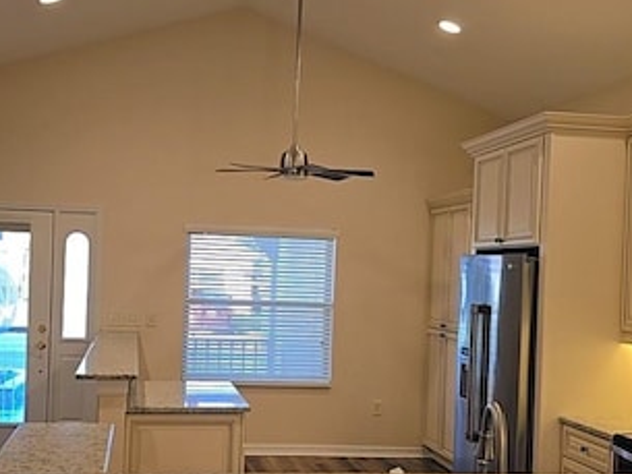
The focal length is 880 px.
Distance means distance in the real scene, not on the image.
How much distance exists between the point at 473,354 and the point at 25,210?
12.7 ft

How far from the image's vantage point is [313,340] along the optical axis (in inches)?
284

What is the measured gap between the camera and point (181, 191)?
7.01 m

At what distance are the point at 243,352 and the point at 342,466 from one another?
1.22m

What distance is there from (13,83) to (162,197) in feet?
4.67

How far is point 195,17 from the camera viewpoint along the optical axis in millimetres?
7053

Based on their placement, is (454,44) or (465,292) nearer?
(465,292)

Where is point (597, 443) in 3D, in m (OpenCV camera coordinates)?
(1.22, 0.90, 3.80)

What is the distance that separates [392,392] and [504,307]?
10.3 ft

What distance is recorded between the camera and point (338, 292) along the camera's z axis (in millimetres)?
7232

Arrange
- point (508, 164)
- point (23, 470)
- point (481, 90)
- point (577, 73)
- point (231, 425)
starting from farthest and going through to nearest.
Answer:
point (481, 90) > point (577, 73) > point (508, 164) > point (231, 425) > point (23, 470)

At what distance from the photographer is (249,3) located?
7.07 meters

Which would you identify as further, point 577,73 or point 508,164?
point 577,73

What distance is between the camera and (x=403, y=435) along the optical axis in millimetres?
7251

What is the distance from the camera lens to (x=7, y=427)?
22.0 ft

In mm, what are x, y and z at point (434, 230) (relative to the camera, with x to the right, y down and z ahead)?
(973, -43, 7311)

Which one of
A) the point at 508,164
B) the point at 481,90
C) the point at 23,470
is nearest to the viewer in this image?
the point at 23,470

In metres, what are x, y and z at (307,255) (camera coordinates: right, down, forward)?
(-0.07, 0.16, 7.24)

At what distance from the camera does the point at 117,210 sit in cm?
689

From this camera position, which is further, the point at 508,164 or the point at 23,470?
the point at 508,164

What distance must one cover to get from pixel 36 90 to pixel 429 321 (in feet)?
11.9

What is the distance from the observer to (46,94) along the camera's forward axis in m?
6.80

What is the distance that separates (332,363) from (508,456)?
3130 mm
